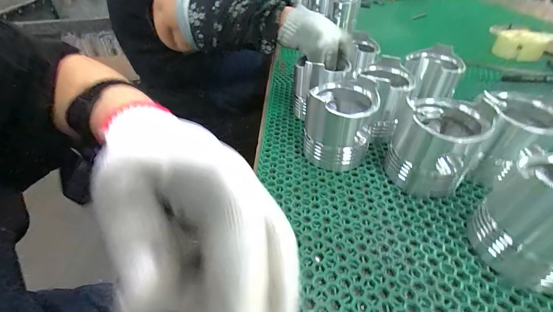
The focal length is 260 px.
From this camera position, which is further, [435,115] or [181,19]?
[181,19]

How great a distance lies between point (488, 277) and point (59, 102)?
1.328 ft

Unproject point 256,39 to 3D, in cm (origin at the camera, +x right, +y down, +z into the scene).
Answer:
(-3.4, -19.7, 43.9)

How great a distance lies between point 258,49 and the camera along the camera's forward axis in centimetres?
46.5

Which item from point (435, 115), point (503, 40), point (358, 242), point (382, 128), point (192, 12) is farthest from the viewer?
point (503, 40)

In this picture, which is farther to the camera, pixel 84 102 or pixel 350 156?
pixel 350 156

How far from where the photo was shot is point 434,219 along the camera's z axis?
27.3 cm

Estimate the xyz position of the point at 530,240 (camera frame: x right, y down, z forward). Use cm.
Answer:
(21.1, 7.0, 21.6)

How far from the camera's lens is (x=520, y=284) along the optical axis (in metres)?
0.220

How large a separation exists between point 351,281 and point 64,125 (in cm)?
28.8

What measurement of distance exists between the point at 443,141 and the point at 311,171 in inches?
5.81

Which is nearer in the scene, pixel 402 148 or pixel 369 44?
pixel 402 148

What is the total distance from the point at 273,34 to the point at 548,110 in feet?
1.205

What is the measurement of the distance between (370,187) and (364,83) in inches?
4.91

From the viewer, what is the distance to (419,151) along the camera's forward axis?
28.6 cm

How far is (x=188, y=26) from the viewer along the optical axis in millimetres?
462

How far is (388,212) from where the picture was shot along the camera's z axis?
0.927 feet

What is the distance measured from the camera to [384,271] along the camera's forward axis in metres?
0.233

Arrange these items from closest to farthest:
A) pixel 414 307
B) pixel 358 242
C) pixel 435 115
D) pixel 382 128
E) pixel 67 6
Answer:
pixel 414 307, pixel 358 242, pixel 435 115, pixel 382 128, pixel 67 6

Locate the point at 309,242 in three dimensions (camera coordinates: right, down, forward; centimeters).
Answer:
(3.3, 8.6, 25.8)

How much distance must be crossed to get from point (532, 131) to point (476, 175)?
0.239 ft

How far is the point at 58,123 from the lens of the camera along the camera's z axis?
231 mm

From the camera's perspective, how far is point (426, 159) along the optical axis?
0.925 feet
